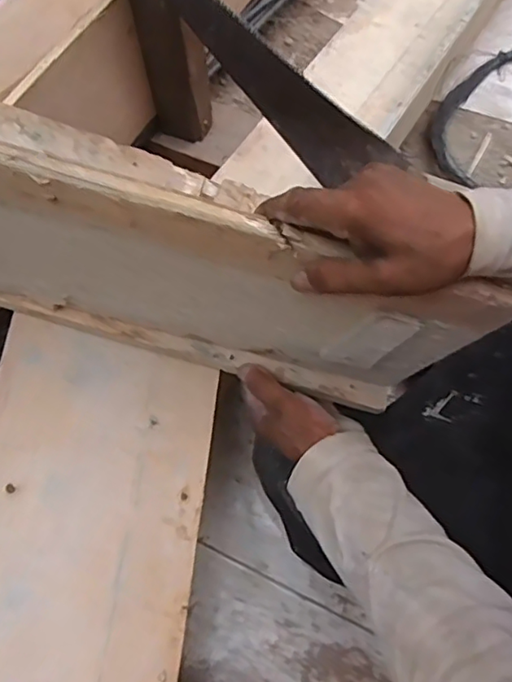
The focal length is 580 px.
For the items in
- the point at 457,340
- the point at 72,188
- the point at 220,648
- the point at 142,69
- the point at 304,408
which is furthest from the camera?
the point at 142,69

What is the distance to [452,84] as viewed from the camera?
3.249 ft

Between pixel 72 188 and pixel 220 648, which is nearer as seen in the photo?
pixel 72 188

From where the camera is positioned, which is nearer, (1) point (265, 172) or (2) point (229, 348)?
(2) point (229, 348)

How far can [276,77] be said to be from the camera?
57.4 centimetres

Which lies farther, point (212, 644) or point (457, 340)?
point (212, 644)

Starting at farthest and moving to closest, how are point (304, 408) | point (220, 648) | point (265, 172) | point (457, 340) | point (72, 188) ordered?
point (265, 172) → point (220, 648) → point (304, 408) → point (457, 340) → point (72, 188)

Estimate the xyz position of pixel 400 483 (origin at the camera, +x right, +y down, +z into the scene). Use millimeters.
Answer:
(119, 116, 486)

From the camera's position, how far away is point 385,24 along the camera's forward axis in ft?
3.104

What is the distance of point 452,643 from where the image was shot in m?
0.383

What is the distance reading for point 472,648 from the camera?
37.5 centimetres

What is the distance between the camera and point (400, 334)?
0.452m

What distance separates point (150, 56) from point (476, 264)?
577 mm

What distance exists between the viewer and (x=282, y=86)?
1.900 feet

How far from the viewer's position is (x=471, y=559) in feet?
1.432

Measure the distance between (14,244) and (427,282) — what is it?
0.979 ft

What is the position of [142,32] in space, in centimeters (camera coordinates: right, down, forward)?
(-14.5, -39.3, 71.5)

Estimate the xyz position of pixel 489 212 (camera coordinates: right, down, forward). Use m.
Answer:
(0.143, -0.080, 0.356)

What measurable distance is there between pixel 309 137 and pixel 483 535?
414 mm

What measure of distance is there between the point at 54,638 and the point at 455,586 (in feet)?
1.049

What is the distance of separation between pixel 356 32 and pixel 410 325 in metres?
0.726

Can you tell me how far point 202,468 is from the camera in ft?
1.779

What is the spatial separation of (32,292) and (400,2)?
839 mm
